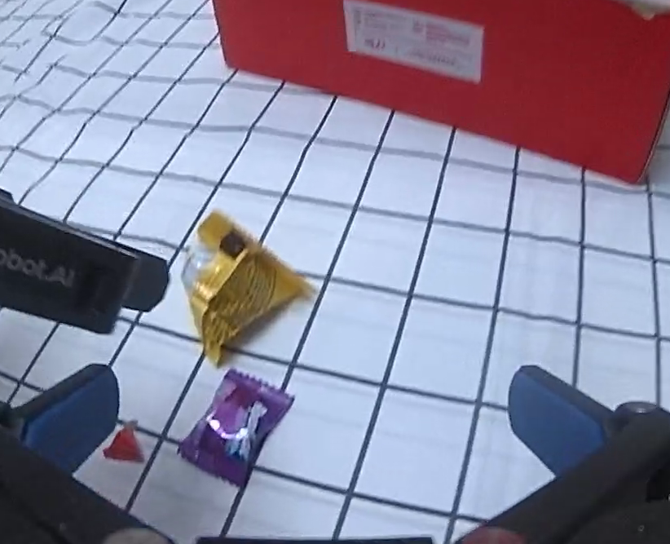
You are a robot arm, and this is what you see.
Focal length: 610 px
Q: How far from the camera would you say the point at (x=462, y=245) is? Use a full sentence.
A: The estimated depth of the point at (x=462, y=245) from the camera is 0.284 meters.
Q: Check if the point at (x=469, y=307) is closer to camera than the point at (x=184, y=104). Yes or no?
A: yes
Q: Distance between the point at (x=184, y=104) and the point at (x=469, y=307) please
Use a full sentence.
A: The straight-line distance between the point at (x=184, y=104) and the point at (x=469, y=307) is 0.229 meters.
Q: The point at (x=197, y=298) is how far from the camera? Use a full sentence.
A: The range from the camera to the point at (x=197, y=298) is 0.236 meters.
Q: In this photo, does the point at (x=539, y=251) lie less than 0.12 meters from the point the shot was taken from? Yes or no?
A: no
